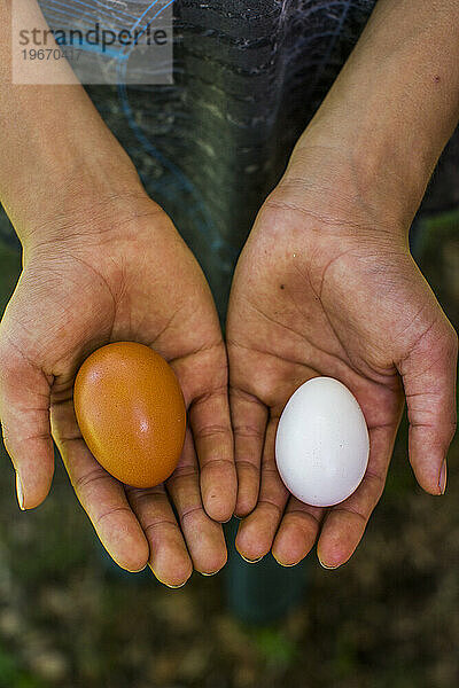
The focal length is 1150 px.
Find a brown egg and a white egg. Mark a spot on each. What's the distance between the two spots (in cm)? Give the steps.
Brown egg: pixel (131, 413), depth ≈ 45.2 cm
White egg: pixel (321, 443), depth ≈ 45.7 cm
Gap across the image ≈ 7.7 cm
Depth gap = 45.7 − 45.2 = 0.5 cm
Straight-line distance = √(gap across the image² + depth gap²) = √(7.7² + 0.5²) = 7.7 cm
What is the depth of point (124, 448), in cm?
44.7
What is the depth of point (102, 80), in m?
0.49
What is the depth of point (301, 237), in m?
0.48
